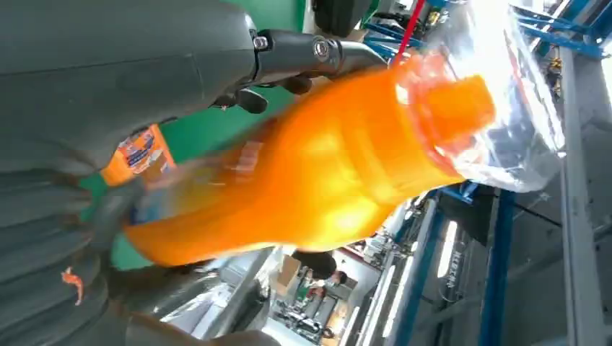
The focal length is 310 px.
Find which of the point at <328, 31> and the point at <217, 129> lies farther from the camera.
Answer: the point at <328, 31>
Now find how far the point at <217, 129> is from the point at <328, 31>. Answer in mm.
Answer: 426 mm
